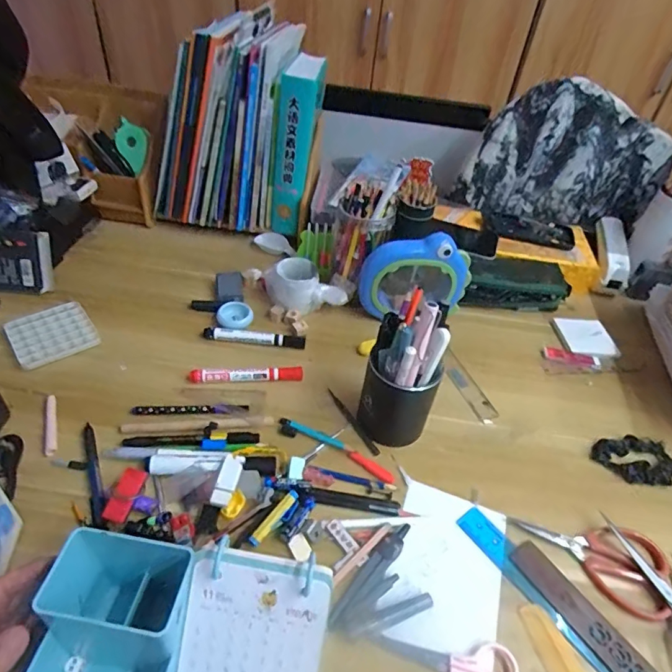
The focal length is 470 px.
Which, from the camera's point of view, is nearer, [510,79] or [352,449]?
[352,449]

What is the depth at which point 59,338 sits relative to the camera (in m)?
0.611

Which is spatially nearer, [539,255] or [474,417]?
[474,417]

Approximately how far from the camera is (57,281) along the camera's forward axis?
0.705 m

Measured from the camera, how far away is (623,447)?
0.561 metres

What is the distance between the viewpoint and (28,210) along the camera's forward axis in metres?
0.681

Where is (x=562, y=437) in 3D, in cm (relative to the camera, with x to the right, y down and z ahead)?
(27.2, 12.2, 57.3)

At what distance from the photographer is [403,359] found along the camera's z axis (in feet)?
1.494

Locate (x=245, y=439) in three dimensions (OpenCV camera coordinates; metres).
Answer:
(-0.102, 0.116, 0.527)

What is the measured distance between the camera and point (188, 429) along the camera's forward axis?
524mm

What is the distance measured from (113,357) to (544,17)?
1300 mm

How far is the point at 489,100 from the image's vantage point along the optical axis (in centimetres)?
129.7

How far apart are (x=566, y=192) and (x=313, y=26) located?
868 mm

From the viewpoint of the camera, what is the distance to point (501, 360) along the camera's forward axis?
66.2cm

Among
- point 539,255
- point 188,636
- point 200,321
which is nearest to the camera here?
point 188,636

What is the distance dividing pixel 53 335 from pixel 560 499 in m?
0.647

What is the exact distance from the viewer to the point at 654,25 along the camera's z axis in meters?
1.145

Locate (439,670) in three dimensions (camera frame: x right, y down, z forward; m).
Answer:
(0.082, 0.266, 0.379)

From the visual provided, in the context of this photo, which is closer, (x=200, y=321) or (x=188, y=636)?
(x=188, y=636)

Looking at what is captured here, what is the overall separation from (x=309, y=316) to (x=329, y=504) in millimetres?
294

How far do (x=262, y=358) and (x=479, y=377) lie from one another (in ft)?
0.959

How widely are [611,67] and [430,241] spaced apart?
3.287 ft

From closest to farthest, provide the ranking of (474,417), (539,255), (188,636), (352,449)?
(188,636)
(352,449)
(474,417)
(539,255)
